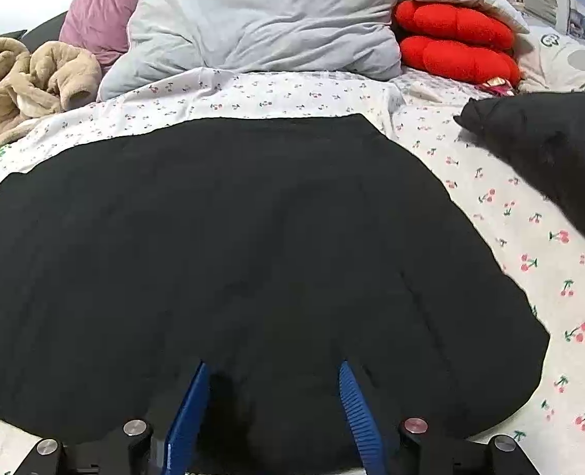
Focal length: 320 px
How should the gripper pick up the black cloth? Pinch a corner or edge of the cloth and lift it slowly so it doesn't bunch up.
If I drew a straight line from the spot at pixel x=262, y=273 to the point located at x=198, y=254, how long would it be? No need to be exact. 4 cm
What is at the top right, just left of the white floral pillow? A puffy red cushion-like item
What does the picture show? A large piece of black fabric lies spread on a bed with a floral sheet, with pillows and other soft items behind it and a gripper in the foreground.
